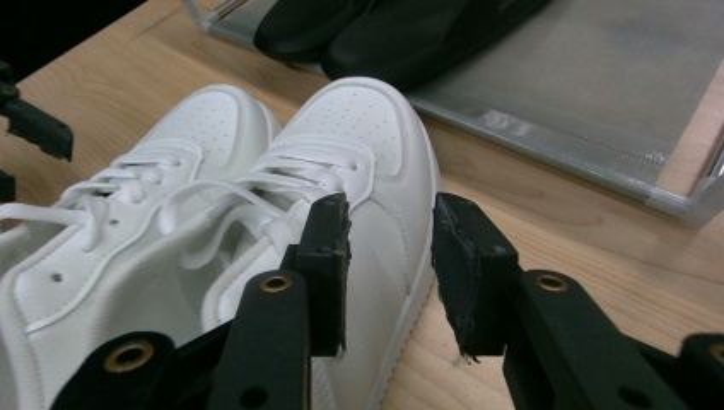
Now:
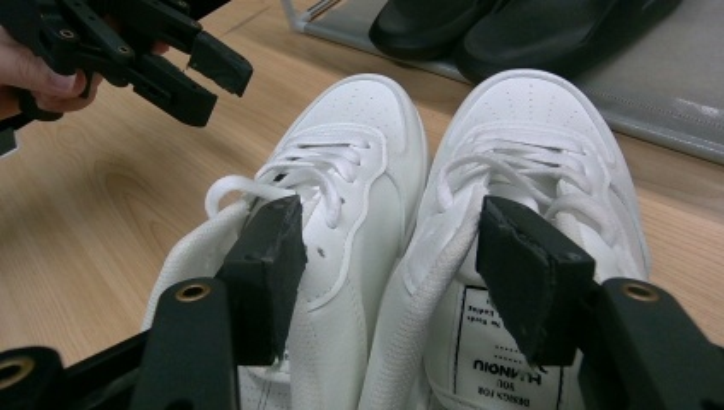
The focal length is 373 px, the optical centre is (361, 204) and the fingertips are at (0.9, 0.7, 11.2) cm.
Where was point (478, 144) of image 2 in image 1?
[259, 162]
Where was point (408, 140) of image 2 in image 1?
[236, 153]
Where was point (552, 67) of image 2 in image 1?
[406, 69]
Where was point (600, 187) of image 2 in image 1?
[352, 201]
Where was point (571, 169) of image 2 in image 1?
[320, 188]
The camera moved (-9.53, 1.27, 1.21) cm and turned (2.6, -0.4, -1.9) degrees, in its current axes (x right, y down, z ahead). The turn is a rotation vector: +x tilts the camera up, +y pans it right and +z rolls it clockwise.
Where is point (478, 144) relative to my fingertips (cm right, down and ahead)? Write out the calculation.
Match in image 1: (259, 162)
Lens distortion: small
With the camera's turn undone = (259, 162) rotated by (-2.6, 0.4, 1.9) degrees = (263, 176)
Parallax in x = 263 - 478 = -215 px
Pixels from centre = 263 - 361 = -98 px
Depth = (focal length · move right - pixels from centre · move ahead) / parallax = (373 · (-9.53) - (-98) · 1.21) / (-215) = (-3554.69 - (-118.58)) / (-215) = -3436.11 / (-215) = 16.0 cm
Right of the camera = (x - centre x) · depth / focal length = (478 - 361) · 16.0 / 373 = 5.0 cm
Down from the camera = (y - centre y) · depth / focal length = (144 - 204) · 16.0 / 373 = -2.6 cm
From the fingertips = (right, down, depth) - fingertips = (5.0, -2.6, 16.0) - (0.9, 0.7, 11.2) = (4.1, -3.3, 4.8) cm
Is that point where the fingertips would close? no
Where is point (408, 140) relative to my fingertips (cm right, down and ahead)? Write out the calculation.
Match in image 1: (236, 153)
Lens distortion: small
With the camera's turn undone = (236, 153) rotated by (-2.6, 0.4, 1.9) degrees = (241, 166)
Parallax in x = 241 - 408 = -167 px
Pixels from centre = 241 - 361 = -120 px
Depth = (focal length · move right - pixels from centre · move ahead) / parallax = (373 · (-9.53) - (-120) · 1.21) / (-167) = (-3554.69 - (-145.2)) / (-167) = -3409.49 / (-167) = 20.4 cm
Right of the camera = (x - centre x) · depth / focal length = (408 - 361) · 20.4 / 373 = 2.6 cm
Down from the camera = (y - centre y) · depth / focal length = (140 - 204) · 20.4 / 373 = -3.5 cm
From the fingertips = (right, down, depth) - fingertips = (2.6, -3.5, 20.4) - (0.9, 0.7, 11.2) = (1.7, -4.2, 9.2) cm
Is that point where the fingertips would close? no
